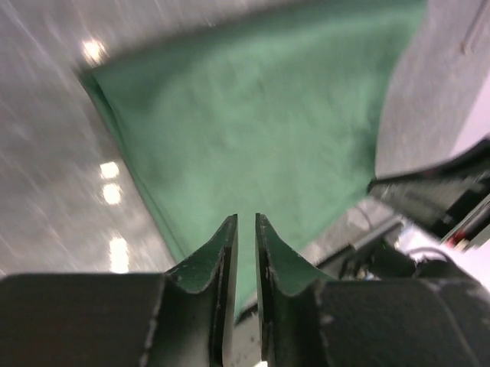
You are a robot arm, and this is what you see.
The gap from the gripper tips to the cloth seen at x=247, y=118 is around 7.9 cm.
